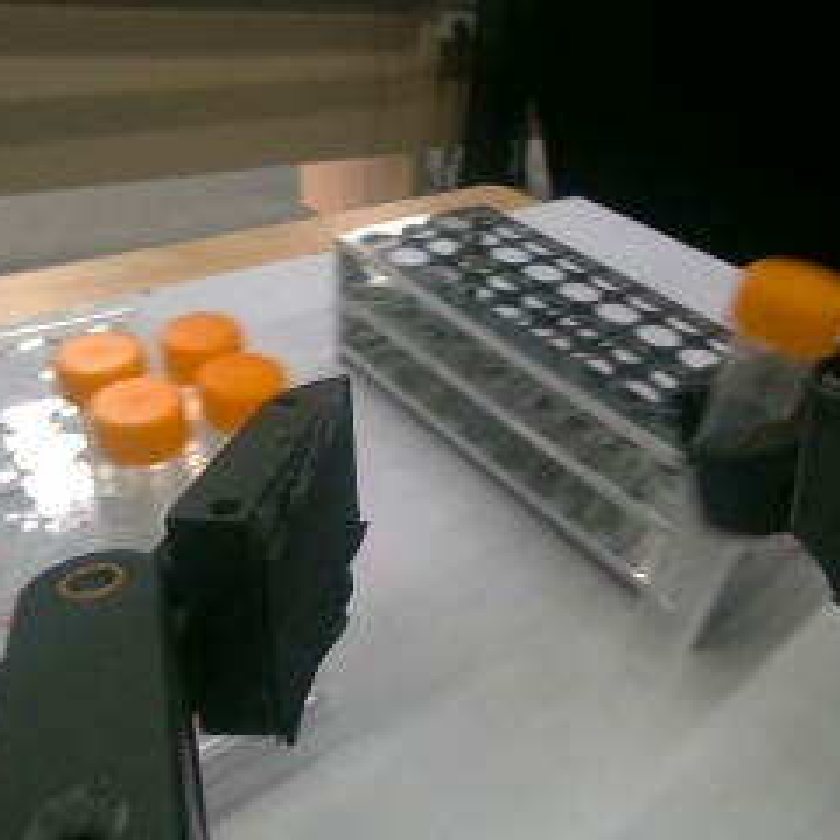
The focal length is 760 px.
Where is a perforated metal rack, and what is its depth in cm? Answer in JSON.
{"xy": [512, 341], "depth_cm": 30.9}
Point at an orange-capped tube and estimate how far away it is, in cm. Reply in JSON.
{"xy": [239, 376], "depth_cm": 18.0}
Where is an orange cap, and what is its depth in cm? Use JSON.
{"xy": [796, 302], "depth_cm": 13.3}
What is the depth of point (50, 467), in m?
0.222
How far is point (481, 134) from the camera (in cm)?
156.1
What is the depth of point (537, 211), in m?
0.644
